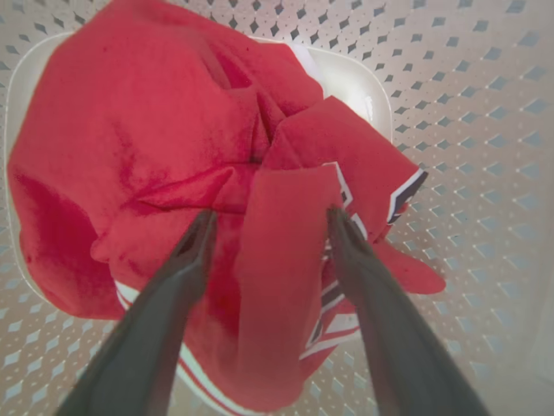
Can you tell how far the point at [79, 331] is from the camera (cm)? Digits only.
17.5

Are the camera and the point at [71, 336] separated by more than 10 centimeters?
Yep

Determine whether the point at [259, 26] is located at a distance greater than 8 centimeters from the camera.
Yep

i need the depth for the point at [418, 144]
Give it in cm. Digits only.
18.0

